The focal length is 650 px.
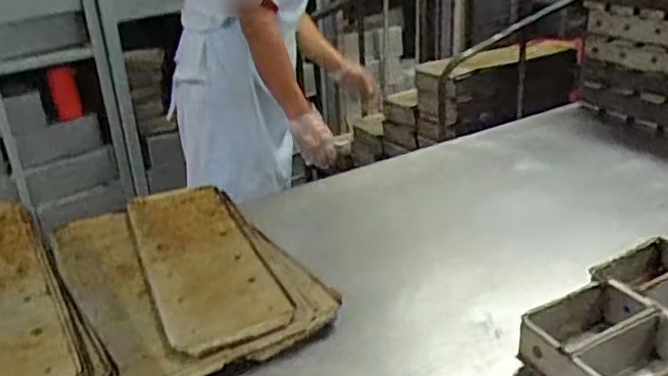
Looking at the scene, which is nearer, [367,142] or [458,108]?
[458,108]

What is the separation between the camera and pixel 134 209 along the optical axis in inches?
44.77

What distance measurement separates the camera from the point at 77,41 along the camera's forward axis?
207.6 centimetres

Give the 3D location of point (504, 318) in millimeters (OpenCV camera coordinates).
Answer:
(233, 178, 892)

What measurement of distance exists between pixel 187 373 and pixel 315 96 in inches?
65.65

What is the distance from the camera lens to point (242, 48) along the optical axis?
5.508 ft

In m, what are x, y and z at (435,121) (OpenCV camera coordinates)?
(0.268, -0.176, 1.715)

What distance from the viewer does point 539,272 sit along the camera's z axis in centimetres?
101.2

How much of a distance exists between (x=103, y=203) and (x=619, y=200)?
5.091 ft

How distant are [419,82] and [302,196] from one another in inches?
22.86

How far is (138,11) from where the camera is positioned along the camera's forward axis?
2.044 meters

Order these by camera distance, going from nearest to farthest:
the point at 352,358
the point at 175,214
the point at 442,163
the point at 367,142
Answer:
the point at 352,358
the point at 175,214
the point at 442,163
the point at 367,142

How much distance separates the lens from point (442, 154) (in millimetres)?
1329

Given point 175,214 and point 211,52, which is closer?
point 175,214

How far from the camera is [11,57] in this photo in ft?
6.767

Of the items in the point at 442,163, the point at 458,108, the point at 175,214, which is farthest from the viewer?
the point at 458,108

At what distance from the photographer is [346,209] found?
1172 millimetres

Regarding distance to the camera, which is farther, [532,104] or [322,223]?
[532,104]

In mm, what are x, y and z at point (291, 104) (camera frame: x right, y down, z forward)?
(-103, -201, 1576)

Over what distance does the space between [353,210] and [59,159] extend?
4.168ft

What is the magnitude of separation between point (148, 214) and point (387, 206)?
0.423 metres

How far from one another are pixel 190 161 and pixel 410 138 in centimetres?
72.0

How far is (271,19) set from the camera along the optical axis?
155.8cm
